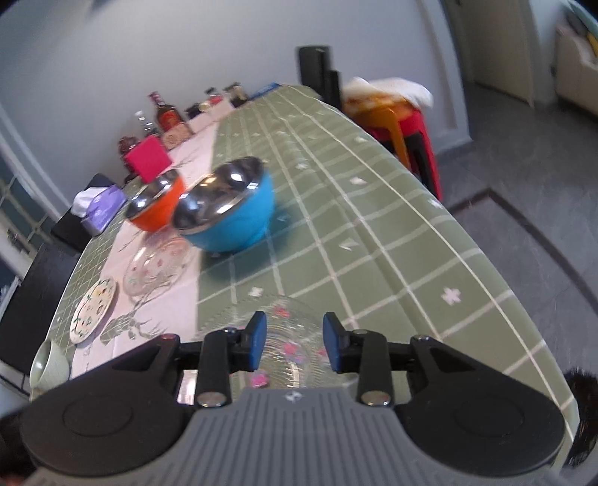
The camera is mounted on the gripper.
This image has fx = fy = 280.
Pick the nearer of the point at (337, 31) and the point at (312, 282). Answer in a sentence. In the comparison between the point at (337, 31) and the point at (312, 282), the closer to the camera is the point at (312, 282).
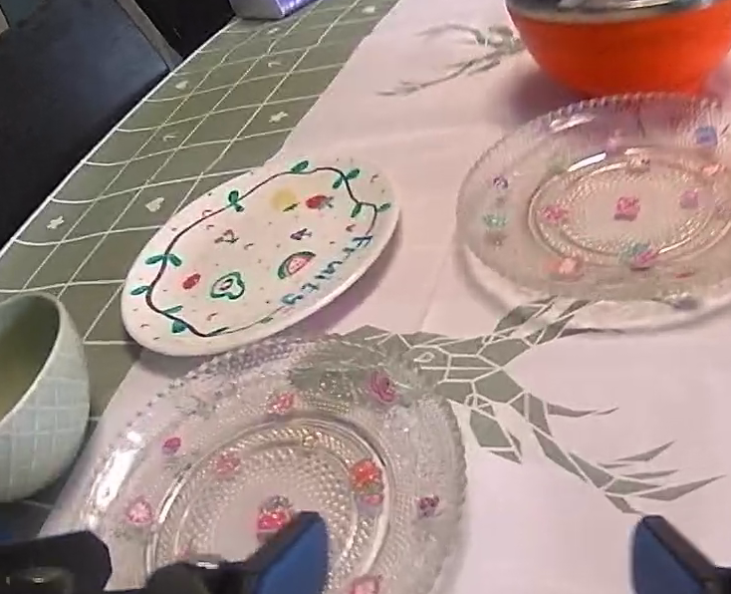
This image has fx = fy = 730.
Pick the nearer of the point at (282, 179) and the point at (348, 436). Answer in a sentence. In the comparison between the point at (282, 179) and the point at (348, 436), the closer to the camera is the point at (348, 436).
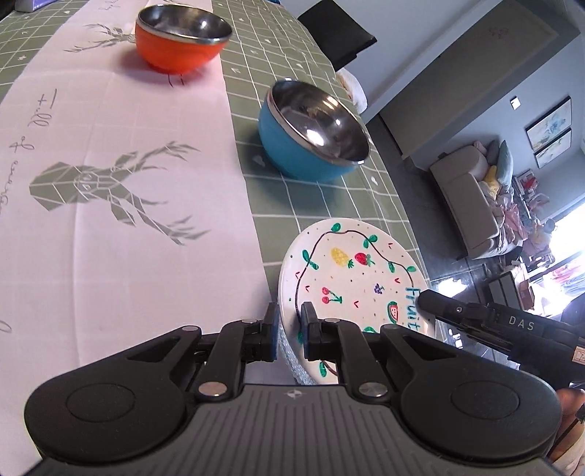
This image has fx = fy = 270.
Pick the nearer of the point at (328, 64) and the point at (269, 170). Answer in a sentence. In the comparison between the point at (328, 64) and the point at (269, 170), the closer to the camera is the point at (269, 170).
